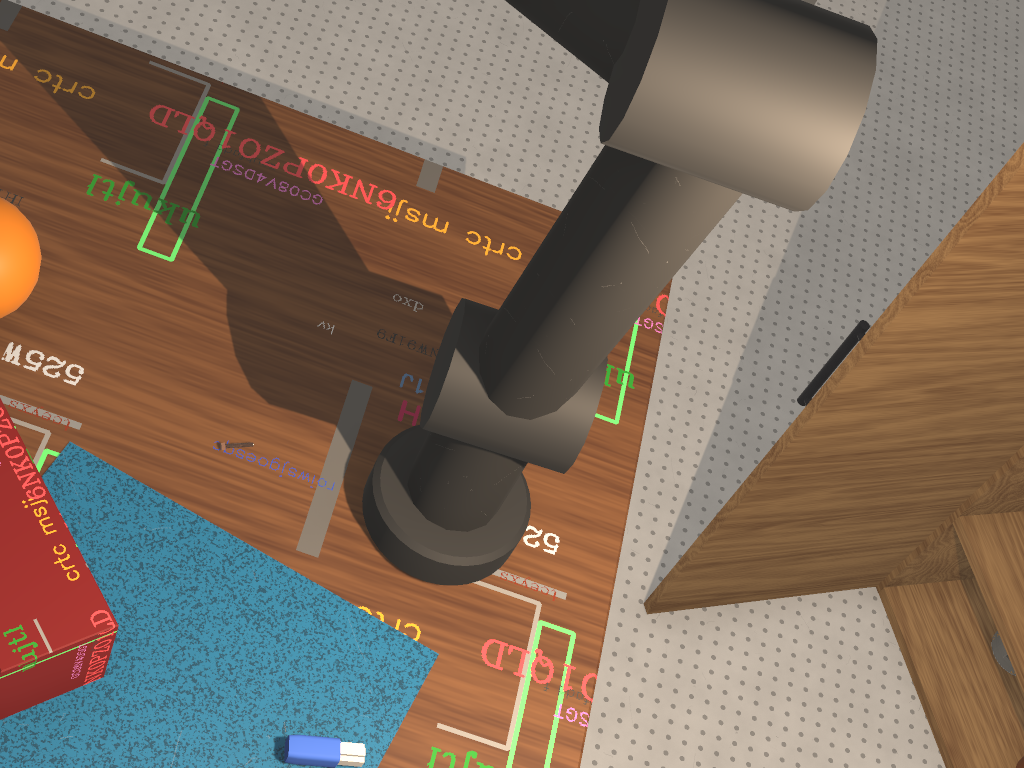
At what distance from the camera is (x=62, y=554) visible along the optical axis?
0.946 metres

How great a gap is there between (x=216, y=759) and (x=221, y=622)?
0.284ft

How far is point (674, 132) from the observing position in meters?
0.670

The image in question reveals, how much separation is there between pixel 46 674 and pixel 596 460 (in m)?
0.414

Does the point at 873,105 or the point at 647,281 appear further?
the point at 873,105

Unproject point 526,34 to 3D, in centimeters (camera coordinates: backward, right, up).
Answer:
(-245.0, 2.1, 49.9)

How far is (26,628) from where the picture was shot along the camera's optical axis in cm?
91.6

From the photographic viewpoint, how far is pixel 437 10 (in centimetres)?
242.0

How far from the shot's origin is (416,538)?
1.064 m

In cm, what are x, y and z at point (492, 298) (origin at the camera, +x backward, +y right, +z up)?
(-123.7, -1.4, 6.2)

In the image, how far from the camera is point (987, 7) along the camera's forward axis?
9.316 feet

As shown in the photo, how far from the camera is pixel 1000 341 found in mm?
1601

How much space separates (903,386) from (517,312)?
830mm

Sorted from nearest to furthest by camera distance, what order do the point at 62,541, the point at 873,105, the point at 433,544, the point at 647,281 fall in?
the point at 647,281, the point at 62,541, the point at 433,544, the point at 873,105

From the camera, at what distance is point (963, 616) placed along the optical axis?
209.3 cm

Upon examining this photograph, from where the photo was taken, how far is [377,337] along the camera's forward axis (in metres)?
1.185

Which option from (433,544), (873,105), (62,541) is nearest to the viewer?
(62,541)

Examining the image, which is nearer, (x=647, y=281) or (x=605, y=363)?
(x=647, y=281)

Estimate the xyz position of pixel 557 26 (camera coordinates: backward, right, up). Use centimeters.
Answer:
(-78.0, 2.1, 16.3)

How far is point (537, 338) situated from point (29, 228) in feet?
1.225

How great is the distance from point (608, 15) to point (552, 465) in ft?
1.081

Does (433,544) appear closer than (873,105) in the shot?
Yes

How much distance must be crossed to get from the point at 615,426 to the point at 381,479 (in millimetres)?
203
